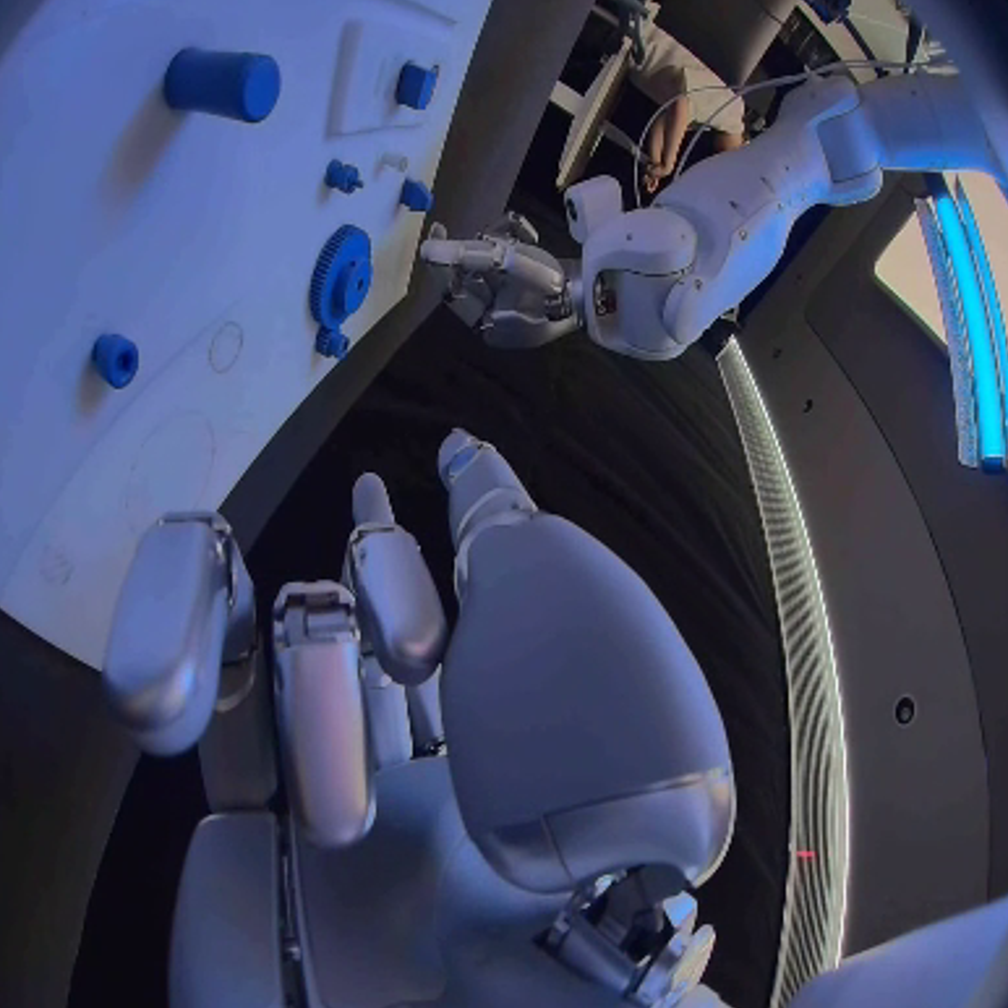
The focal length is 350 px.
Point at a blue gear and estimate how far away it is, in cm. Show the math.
Position in the image: (340, 285)
Opposite edges: (316, 348), (360, 228)
Size in the image = sqrt((360 - 316)^2 + (348 - 228)^2) = 128 px
Real size ≈ 7.7 cm
Depth = focal length * real size / size in the image = 350 * 7.7 / 128 = 21.1 cm
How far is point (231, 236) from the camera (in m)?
0.104
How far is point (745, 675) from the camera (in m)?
0.904
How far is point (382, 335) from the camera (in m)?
0.367
